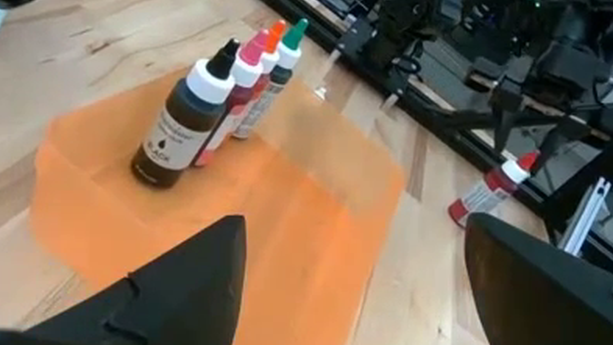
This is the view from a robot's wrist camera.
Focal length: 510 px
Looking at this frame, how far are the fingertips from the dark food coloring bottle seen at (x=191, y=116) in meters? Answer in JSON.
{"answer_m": 0.24}
